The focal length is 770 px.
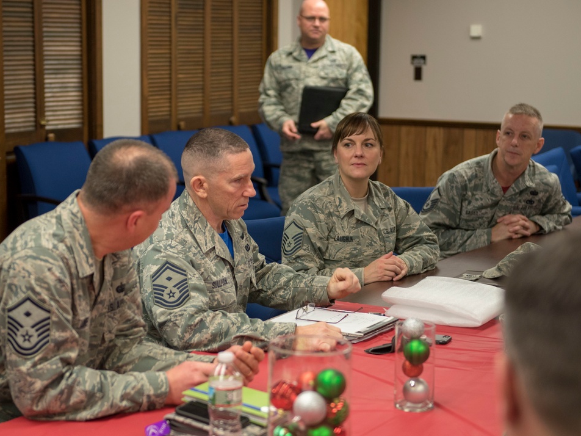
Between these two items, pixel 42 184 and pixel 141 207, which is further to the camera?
pixel 42 184

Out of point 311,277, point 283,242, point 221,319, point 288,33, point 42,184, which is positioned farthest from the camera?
point 288,33

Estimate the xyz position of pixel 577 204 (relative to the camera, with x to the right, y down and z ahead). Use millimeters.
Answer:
(1968, -94, 5309)

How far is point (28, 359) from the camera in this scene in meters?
1.50

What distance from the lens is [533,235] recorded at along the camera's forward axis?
11.7ft

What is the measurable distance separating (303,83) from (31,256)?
394 cm

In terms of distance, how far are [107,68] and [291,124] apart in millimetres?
1531

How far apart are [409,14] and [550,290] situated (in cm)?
737

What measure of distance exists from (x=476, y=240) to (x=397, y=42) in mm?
4608

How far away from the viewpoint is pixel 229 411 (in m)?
1.40

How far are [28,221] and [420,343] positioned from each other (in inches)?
34.6

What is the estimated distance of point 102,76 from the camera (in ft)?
18.3

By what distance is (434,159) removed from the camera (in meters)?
7.72

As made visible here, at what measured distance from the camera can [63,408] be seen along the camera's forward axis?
153 centimetres

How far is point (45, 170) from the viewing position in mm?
4822

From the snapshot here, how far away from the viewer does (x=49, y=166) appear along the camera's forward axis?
4853mm

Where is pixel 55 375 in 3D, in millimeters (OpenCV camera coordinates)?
(-461, 308, 1515)

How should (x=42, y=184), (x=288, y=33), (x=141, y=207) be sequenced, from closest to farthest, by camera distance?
(x=141, y=207), (x=42, y=184), (x=288, y=33)

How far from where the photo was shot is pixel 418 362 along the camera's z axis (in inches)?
63.3

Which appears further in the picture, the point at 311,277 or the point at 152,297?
the point at 311,277

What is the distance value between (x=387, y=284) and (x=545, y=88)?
16.3 ft

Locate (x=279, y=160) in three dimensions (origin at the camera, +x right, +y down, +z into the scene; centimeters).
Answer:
(-9, -48, 654)

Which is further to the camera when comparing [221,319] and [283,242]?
[283,242]
